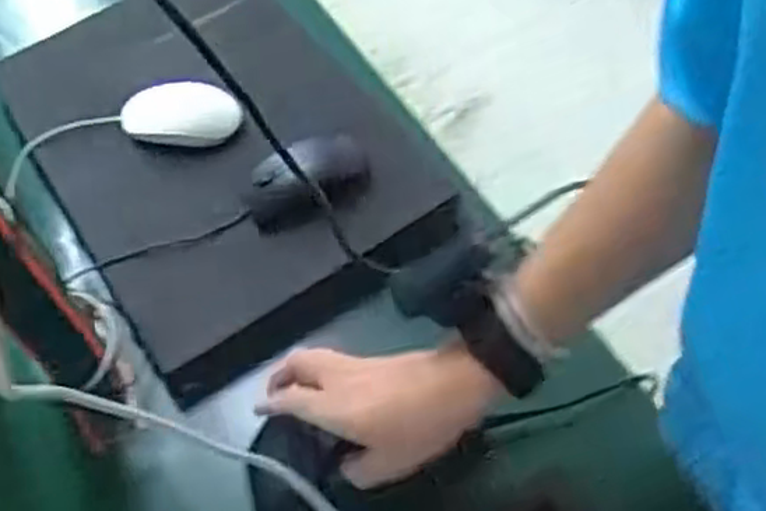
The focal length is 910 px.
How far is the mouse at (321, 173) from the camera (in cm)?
78.5
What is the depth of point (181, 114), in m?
0.828
